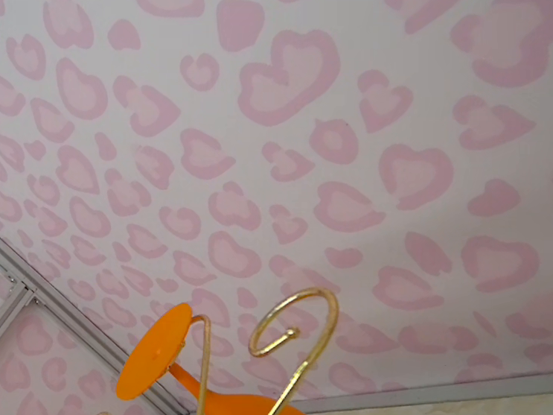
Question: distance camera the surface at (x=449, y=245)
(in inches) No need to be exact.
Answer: Close to 21 inches.

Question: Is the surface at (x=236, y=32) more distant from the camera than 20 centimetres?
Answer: Yep.

